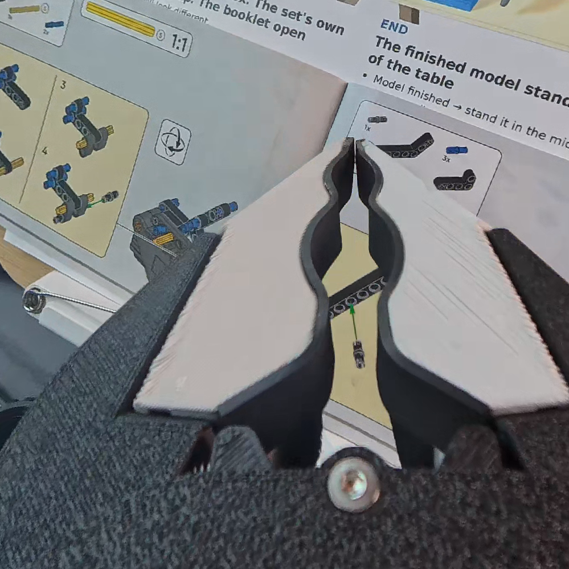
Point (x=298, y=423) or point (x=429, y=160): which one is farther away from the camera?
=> Point (x=429, y=160) is the farther one.
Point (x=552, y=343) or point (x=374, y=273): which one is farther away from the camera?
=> Point (x=374, y=273) is the farther one.
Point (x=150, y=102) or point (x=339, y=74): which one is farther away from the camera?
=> Point (x=150, y=102) is the farther one.
